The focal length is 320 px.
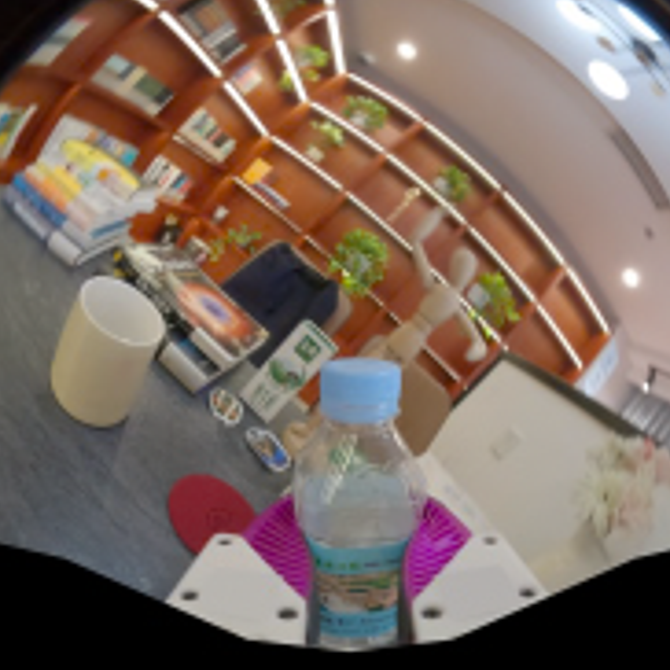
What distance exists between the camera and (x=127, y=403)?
216 millimetres

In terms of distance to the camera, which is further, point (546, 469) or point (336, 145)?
point (336, 145)

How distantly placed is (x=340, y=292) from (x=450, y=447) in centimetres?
69.9

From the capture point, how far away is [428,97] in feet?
6.190

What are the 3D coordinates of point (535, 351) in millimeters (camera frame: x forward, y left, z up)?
(2374, -1715, -114)

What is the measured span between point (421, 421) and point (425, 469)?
63.5 cm

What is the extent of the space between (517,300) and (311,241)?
67.36 inches

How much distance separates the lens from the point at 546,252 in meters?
2.211

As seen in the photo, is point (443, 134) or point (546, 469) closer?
point (546, 469)

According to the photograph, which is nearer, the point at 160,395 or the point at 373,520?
the point at 373,520

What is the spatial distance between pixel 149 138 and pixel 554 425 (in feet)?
7.333

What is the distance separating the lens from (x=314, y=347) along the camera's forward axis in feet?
1.257

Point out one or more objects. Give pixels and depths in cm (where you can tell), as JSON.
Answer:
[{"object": "clear plastic water bottle", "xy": [358, 509]}, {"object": "cream-coloured cup", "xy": [104, 347], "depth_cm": 17.2}, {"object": "dark box", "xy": [277, 300], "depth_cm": 97.4}]

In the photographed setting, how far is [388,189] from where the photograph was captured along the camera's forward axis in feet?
7.477

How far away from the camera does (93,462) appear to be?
0.557 ft

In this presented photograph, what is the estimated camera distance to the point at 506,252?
2.291 meters

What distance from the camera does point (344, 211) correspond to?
91.81 inches

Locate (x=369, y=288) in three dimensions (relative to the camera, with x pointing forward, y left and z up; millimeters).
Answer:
(2398, -260, 349)
